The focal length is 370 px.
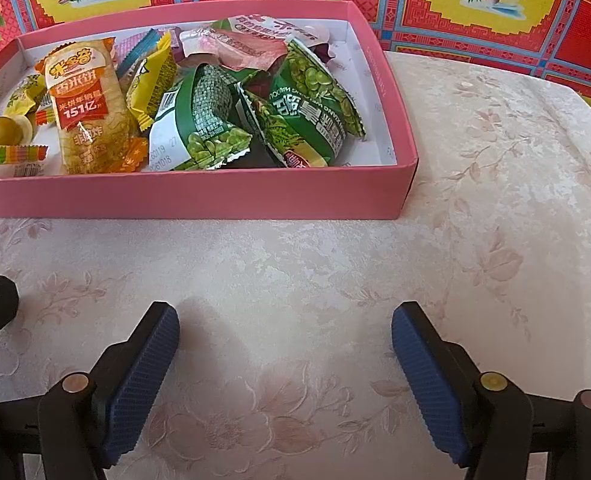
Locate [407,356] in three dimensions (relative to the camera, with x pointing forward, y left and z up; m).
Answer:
(0.103, -0.033, -0.035)

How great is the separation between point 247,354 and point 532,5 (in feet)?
0.99

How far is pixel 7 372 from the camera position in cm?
10.5

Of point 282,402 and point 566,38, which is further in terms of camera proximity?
point 566,38

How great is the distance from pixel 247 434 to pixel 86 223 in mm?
111

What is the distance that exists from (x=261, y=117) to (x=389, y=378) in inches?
4.28

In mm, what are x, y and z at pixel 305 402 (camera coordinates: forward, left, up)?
(110, -3, -52)

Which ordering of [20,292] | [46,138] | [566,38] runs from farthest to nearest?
[566,38]
[46,138]
[20,292]

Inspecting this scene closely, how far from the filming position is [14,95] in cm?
17.8

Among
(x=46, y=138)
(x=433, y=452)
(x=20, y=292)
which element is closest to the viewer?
(x=433, y=452)

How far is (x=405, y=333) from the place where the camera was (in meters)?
0.11

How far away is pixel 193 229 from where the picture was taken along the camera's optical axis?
0.477ft

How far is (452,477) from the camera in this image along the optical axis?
0.306 feet

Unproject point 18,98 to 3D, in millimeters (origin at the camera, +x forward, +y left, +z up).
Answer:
(176, 179, 87)

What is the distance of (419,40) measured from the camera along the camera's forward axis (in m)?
0.24

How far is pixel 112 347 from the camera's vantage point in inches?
3.38

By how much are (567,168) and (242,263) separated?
0.19 metres

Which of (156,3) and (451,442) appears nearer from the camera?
(451,442)

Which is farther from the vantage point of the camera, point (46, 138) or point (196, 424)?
point (46, 138)

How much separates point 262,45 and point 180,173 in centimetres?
10.0

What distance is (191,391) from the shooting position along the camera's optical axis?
110 millimetres

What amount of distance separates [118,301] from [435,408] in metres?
0.11

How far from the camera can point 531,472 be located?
9.0cm
